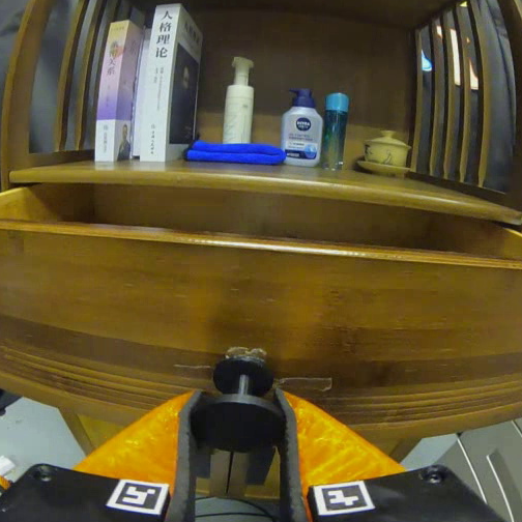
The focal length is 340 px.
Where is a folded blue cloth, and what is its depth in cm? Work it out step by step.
Position in the image: (235, 152)
Edge pixels: (184, 151), (285, 155)
Apparent size = √((285 - 184)² + (155 - 151)²) = 101 px
Actual size ≈ 13.8 cm
Depth = focal length × actual size / apparent size = 340 × 13.8 / 101 = 46.5 cm
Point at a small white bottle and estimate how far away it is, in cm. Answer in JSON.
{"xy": [302, 131], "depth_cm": 46.8}
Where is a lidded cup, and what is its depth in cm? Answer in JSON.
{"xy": [386, 150], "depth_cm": 48.1}
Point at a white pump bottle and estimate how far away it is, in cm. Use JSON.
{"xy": [239, 103], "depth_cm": 46.5}
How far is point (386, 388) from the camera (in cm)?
14.7
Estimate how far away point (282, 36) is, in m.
0.495
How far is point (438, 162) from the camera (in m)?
0.459
